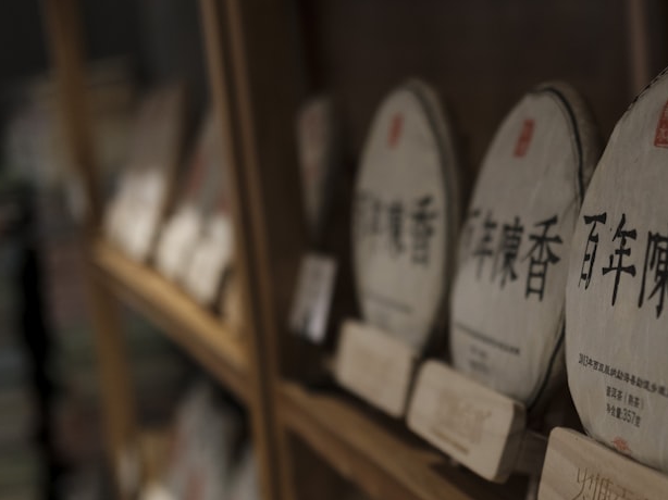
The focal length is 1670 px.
Operator: Less than 2 m between the lens and the spot at (316, 205)?
Robot: Yes.
Operator: how about the wooden shelf located at (176, 317), is it farther than 0.6 m from the camera
Robot: Yes.
Operator: Estimate the true distance between the wooden shelf located at (176, 317) and the spot at (622, 39).
Robot: Approx. 0.52 m.
Operator: If I'm looking through this camera, how far away is the spot at (543, 373)?
Robot: Approx. 0.83 m.
